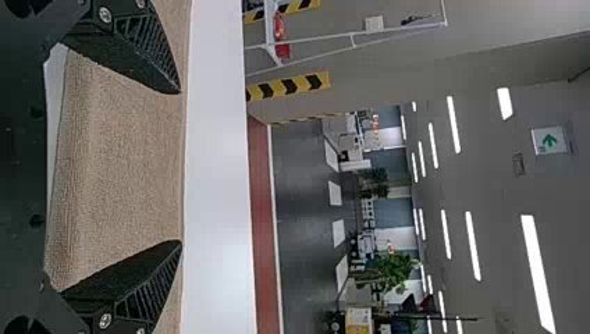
**Please identify which of the point at <377, 41> and the point at <480, 277> is nearest the camera. Answer in JSON.**
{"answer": "point at <377, 41>"}

**Is it the point at <436, 86> or the point at <313, 276> that's closer to the camera? Answer in JSON.**
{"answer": "point at <436, 86>"}

**What is the distance between the camera and the point at <547, 219> in meters? Answer in JSON.**
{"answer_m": 3.05}

**ok so the point at <526, 196> and the point at <315, 185>, which one is further away from the camera in this shot
Answer in JSON.**
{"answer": "point at <315, 185>"}

